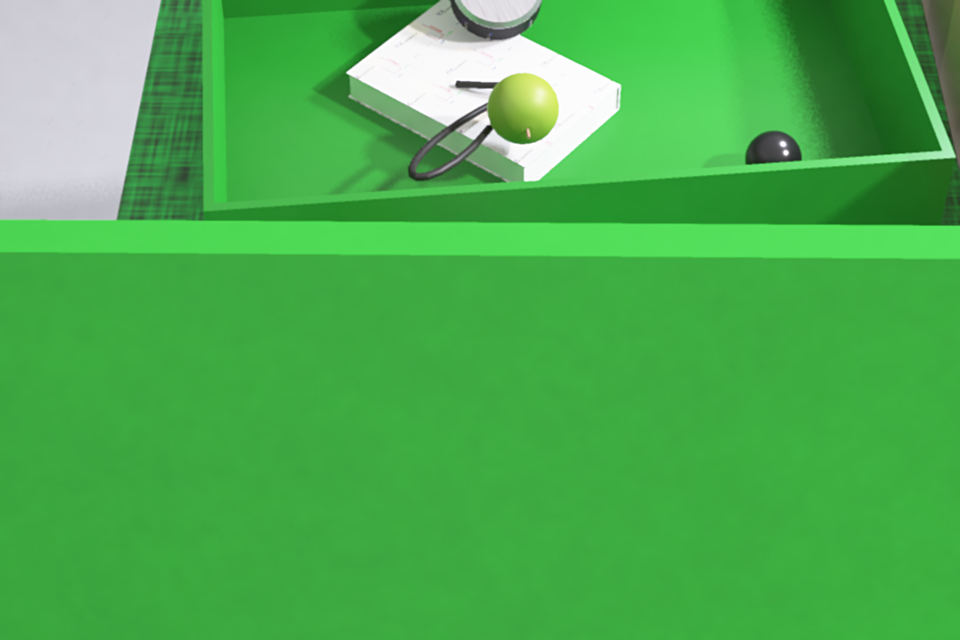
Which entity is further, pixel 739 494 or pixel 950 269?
pixel 739 494

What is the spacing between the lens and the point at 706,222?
1616mm

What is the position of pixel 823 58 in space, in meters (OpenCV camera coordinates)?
(0.322, -0.245, 1.859)

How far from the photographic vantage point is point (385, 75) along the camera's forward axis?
1.80 meters

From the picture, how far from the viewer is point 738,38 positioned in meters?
1.88

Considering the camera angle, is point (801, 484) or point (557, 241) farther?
point (801, 484)

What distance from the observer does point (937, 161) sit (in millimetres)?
1591

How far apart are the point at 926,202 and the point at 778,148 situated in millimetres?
144

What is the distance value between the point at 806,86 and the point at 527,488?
37.69 inches

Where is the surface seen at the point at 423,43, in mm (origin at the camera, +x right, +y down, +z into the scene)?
(-52, -255, 1831)

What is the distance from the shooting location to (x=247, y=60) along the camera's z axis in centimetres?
186.1

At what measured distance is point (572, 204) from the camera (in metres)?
1.59

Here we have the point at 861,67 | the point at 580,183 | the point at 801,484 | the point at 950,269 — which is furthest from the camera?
the point at 861,67

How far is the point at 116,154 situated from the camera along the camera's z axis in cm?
281.9

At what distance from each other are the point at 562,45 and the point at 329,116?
0.24 metres

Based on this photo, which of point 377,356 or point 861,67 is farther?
point 861,67

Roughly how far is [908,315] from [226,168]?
98.7 centimetres

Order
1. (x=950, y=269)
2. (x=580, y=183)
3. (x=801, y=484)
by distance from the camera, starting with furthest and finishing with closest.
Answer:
1. (x=580, y=183)
2. (x=801, y=484)
3. (x=950, y=269)

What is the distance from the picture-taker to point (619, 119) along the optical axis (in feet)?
5.91

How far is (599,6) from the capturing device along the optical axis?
6.280 ft

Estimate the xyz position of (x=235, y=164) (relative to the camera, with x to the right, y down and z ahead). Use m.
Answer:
(-0.217, -0.138, 1.762)

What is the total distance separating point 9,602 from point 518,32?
93.1cm

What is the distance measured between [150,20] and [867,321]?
2.30 metres
